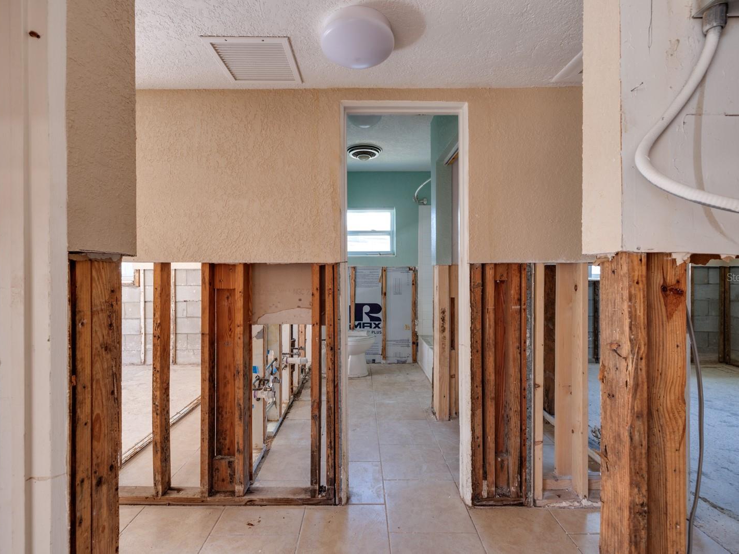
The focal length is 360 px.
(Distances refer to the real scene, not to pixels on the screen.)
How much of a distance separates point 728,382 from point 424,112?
477 centimetres

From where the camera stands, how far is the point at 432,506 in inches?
79.0

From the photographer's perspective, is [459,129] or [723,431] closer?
[459,129]

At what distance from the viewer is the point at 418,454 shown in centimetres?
255

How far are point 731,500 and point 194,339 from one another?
5.13 metres

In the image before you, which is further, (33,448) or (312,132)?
(312,132)

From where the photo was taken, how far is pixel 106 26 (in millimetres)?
847

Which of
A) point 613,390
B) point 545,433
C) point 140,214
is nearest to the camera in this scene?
point 613,390

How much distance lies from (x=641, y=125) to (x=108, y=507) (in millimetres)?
1529

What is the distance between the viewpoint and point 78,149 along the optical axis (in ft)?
2.48

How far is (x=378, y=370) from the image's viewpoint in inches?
182

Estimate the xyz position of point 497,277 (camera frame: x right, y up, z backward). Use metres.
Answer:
(0.74, 0.00, -2.12)

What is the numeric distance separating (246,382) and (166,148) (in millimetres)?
1396

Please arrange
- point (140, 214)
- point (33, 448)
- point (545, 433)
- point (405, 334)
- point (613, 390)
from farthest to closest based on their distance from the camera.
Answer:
point (405, 334) > point (545, 433) > point (140, 214) > point (613, 390) > point (33, 448)

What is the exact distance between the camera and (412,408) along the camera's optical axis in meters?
3.37

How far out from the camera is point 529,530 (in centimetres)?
186

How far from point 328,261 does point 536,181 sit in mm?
1253

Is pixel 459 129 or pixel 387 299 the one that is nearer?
pixel 459 129

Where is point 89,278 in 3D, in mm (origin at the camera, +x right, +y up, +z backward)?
(-646, -2, -816)

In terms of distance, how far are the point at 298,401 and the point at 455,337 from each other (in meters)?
1.63

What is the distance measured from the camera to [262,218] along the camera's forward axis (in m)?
2.00

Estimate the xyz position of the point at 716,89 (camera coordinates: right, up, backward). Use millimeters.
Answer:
(749, 406, -804)

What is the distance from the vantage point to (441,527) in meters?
1.85
